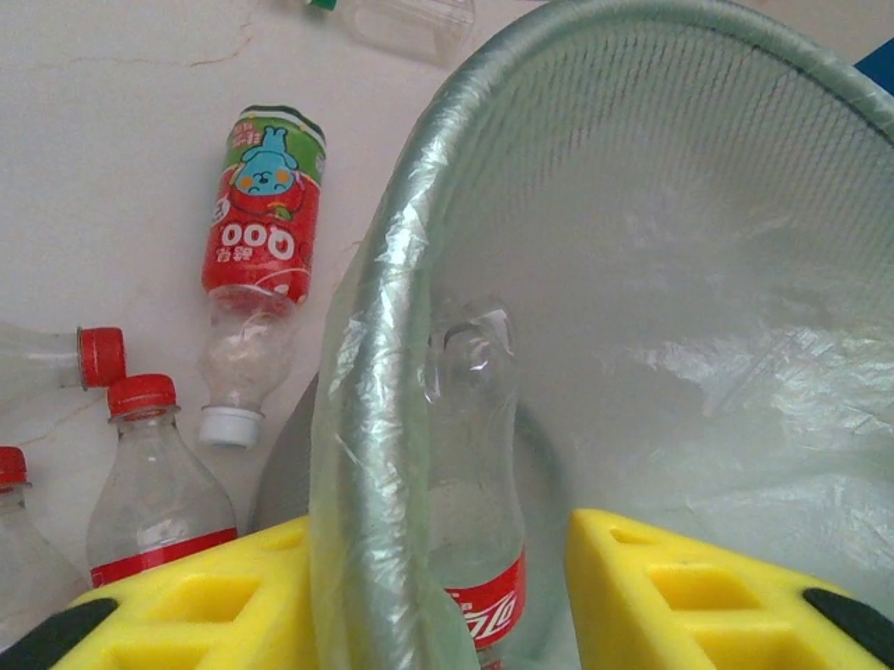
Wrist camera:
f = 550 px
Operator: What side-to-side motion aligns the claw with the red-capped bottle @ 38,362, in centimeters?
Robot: left by 19.5cm
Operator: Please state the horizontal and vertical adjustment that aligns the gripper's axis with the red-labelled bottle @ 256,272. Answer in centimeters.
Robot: left by 10.8cm, then down by 2.7cm
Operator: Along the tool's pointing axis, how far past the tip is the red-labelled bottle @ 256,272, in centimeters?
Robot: 21.4cm
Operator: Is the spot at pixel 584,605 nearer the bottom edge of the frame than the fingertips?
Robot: yes
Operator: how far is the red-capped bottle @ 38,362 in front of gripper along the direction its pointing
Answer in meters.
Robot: 0.154m
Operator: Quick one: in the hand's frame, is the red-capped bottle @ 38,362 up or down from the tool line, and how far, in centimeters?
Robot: down by 5.1cm
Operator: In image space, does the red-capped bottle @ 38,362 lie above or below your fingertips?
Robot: above
